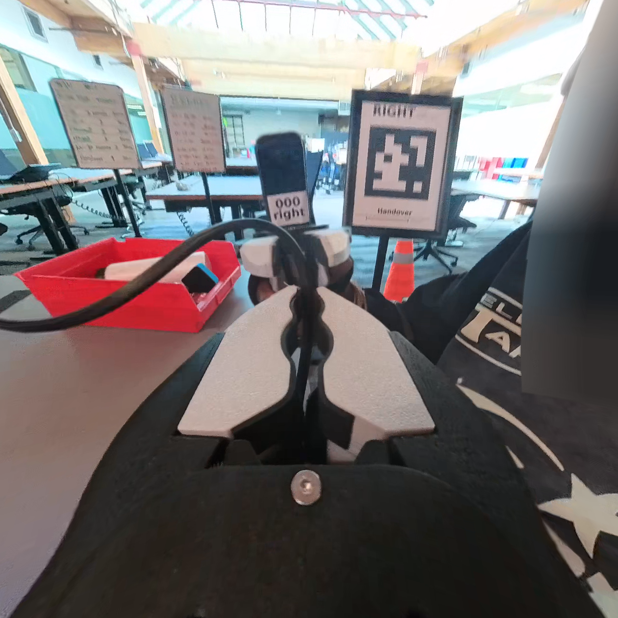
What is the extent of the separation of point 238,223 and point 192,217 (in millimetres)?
4733

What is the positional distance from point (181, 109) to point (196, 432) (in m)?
1.549

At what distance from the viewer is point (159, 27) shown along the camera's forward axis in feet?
15.248

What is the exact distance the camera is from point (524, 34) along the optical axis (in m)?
4.244

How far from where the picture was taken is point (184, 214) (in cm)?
432.8

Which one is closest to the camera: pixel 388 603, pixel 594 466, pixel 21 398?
pixel 388 603

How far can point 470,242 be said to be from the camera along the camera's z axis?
127.49 inches

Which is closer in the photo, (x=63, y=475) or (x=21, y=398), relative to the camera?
(x=63, y=475)

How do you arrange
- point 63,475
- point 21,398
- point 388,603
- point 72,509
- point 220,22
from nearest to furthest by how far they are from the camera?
point 388,603
point 72,509
point 63,475
point 21,398
point 220,22

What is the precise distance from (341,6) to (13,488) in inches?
262.53

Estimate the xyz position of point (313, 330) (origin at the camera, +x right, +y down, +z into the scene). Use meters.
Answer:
(0.002, 0.011, 0.135)

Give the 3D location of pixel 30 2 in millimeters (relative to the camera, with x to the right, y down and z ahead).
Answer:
(-4466, -4915, 4152)

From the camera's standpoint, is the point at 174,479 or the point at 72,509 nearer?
the point at 174,479

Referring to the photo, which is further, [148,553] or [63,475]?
[63,475]

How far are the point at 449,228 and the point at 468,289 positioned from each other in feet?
8.262

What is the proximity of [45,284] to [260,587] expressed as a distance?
0.561 metres

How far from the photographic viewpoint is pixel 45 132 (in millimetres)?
4434

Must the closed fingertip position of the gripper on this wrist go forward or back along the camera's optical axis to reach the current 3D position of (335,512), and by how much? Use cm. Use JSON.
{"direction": "back", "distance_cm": 9.8}

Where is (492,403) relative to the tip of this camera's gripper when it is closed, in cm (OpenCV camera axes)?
(17.3, 9.8, 9.9)

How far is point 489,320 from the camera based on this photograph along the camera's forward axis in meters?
0.281

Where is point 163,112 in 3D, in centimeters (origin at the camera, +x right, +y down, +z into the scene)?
(-64.3, -87.3, 115.0)

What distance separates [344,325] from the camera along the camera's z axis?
0.322ft

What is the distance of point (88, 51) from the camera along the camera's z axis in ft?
16.287

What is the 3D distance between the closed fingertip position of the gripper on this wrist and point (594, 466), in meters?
0.228

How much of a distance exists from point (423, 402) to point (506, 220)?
5.349 metres

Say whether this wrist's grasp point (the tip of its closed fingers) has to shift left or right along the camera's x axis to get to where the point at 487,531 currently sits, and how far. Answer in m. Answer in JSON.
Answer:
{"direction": "right", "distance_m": 0.031}

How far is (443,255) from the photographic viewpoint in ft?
8.920
